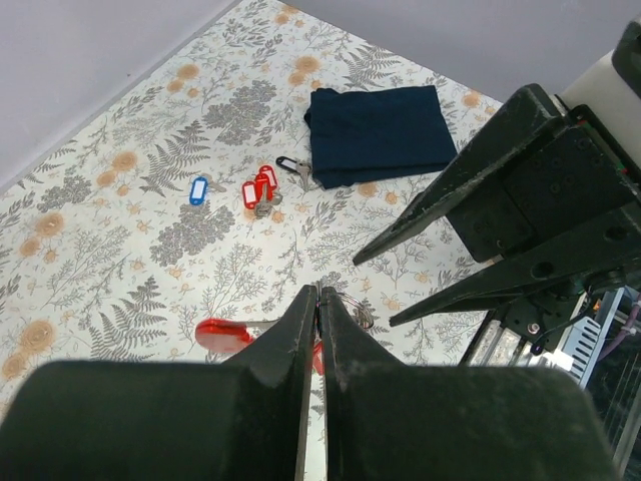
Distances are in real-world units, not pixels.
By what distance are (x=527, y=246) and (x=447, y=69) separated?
0.63 meters

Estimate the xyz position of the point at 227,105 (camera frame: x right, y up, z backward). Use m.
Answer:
(-0.166, 0.245, -0.678)

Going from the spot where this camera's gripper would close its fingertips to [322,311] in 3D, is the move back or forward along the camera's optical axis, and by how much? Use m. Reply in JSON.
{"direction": "back", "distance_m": 0.027}

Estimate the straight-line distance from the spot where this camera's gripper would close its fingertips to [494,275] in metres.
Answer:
0.10

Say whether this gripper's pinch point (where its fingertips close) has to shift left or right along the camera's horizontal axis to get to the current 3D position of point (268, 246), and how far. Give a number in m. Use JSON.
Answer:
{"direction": "left", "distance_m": 0.074}

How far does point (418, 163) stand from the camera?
0.60 m

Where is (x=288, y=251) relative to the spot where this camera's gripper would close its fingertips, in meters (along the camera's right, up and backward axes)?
(-0.045, 0.011, -0.409)

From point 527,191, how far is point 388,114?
0.46 m

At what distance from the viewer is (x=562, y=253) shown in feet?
0.58

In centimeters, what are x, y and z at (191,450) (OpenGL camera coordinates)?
(-1.0, -1.6, -3.1)

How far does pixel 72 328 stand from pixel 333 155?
1.436 feet

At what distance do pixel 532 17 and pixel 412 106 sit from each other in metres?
0.22

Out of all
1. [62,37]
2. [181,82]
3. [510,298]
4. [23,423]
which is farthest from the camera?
[181,82]

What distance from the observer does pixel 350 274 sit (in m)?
0.54

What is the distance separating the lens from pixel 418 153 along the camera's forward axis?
60.5cm

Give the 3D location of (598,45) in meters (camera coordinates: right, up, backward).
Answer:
(0.410, 0.297, -0.573)

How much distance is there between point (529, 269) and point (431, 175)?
1.464 ft

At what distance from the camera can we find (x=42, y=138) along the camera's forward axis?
0.64 m

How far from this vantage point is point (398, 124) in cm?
62.3

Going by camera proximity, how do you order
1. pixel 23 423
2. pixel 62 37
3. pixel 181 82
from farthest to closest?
1. pixel 181 82
2. pixel 62 37
3. pixel 23 423

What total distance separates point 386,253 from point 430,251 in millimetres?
63

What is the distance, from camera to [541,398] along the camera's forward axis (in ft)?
0.11

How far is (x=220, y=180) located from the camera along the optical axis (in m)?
0.61

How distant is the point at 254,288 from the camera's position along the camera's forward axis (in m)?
0.54

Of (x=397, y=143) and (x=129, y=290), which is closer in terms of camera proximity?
(x=129, y=290)

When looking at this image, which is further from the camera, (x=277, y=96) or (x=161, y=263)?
(x=277, y=96)

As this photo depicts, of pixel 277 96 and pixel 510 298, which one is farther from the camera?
pixel 277 96
